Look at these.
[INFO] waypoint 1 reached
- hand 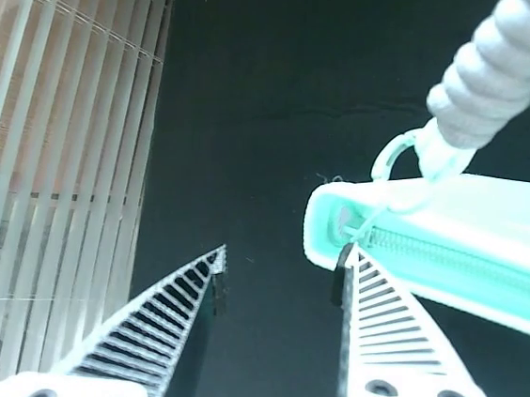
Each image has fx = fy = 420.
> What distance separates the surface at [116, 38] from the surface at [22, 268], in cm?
29.6
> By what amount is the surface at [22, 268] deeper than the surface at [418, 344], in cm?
38.0
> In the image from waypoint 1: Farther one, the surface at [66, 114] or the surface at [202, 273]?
surface at [66, 114]
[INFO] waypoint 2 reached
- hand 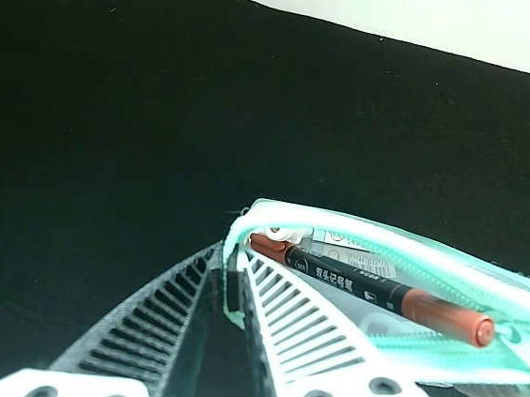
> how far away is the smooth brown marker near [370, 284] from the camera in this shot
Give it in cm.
14.8
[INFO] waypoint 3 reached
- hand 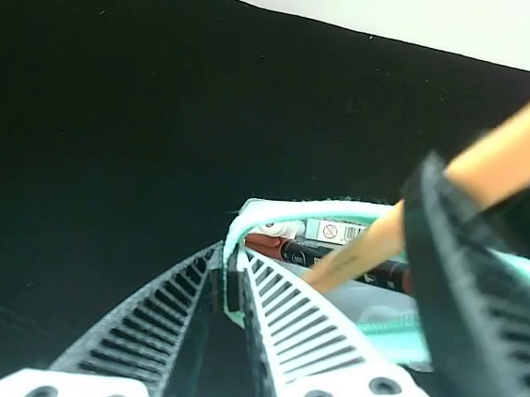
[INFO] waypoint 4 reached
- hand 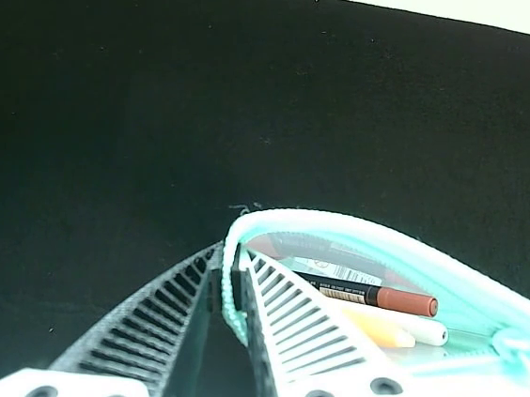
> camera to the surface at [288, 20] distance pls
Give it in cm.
30.5
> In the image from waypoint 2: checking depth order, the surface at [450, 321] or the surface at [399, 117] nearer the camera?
surface at [450, 321]
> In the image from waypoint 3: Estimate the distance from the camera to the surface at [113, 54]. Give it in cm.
27.8
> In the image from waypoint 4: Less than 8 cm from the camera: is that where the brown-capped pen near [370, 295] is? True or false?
False.
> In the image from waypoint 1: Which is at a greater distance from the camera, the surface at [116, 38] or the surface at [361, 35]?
surface at [116, 38]
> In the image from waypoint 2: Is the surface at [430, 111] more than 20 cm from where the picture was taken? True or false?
True.
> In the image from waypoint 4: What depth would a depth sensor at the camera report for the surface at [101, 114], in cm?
28.6
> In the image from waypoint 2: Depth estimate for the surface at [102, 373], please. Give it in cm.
8.6
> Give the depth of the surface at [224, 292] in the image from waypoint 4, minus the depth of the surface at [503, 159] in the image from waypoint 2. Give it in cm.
-16.0
